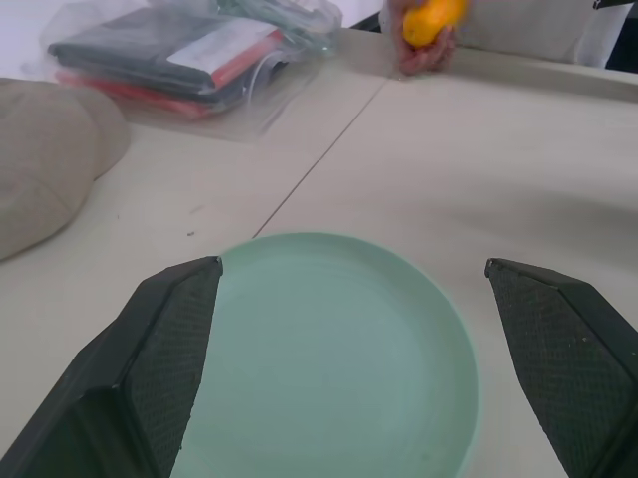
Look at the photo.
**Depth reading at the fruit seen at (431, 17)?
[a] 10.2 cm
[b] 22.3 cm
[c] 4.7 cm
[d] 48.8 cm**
[d]

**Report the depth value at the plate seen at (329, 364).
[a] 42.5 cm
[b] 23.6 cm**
[b]

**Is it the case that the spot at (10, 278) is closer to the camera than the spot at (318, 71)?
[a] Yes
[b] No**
[a]

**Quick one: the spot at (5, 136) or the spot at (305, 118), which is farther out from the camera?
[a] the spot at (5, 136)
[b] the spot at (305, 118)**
[b]

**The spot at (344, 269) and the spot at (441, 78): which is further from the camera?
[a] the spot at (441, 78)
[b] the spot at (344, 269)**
[a]

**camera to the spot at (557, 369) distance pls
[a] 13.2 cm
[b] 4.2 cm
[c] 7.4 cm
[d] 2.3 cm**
[c]

